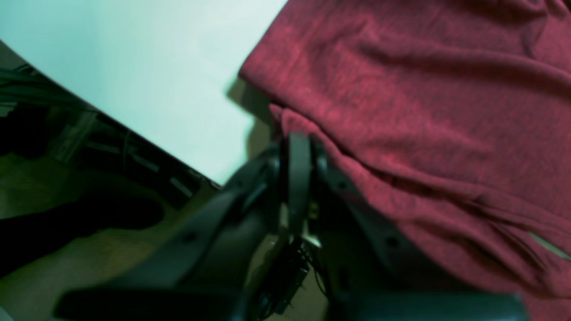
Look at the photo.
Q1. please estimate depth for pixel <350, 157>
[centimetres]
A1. Approx. 14.2 cm.

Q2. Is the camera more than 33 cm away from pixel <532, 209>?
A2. No.

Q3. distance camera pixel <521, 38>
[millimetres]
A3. Approx. 149 mm.

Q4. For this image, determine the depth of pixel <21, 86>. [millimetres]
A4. Approx. 534 mm.

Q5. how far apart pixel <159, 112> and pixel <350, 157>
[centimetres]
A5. Approx. 10.8 cm.

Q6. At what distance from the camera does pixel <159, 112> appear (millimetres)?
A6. Approx. 128 mm.

